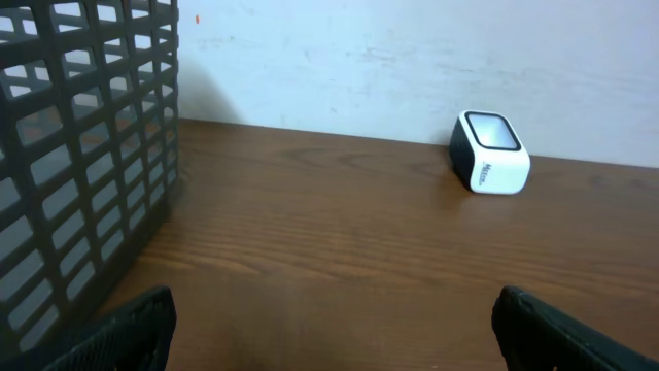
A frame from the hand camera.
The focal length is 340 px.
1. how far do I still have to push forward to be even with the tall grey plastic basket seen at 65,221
10.1 cm
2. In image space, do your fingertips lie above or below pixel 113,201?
below
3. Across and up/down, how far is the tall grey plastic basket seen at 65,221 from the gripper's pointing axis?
left: 16.2 cm; down: 3.6 cm
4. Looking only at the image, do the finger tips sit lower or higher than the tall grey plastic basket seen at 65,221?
lower
